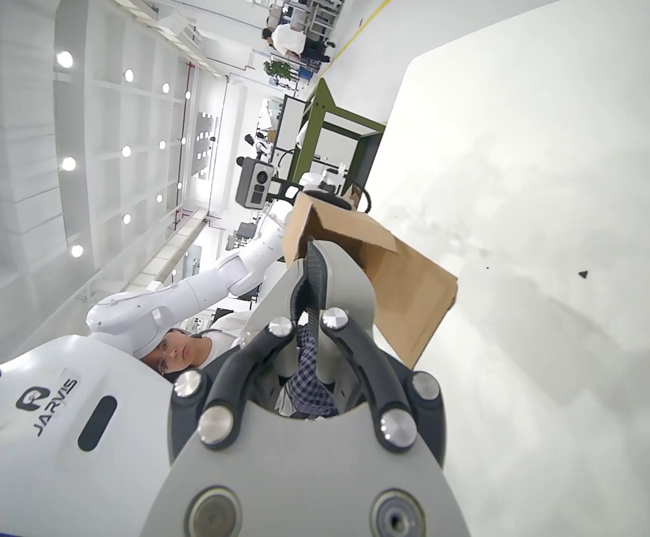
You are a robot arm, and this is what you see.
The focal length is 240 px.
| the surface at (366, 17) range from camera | 248.2 centimeters. |
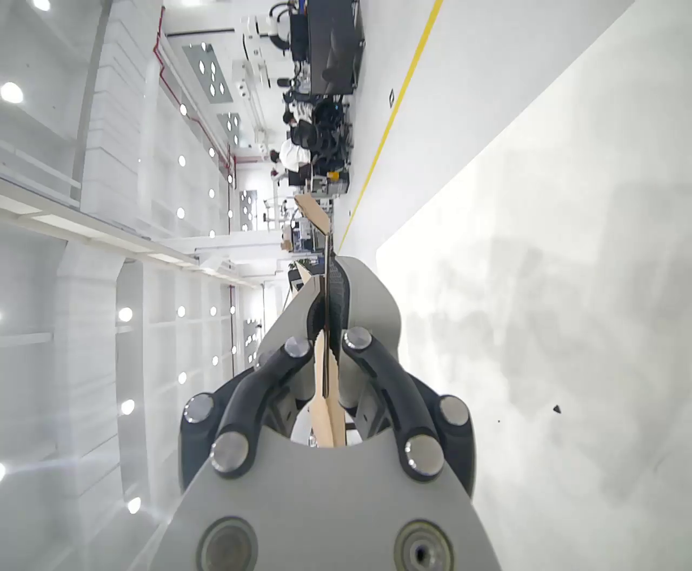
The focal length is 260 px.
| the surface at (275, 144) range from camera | 664.6 centimeters. |
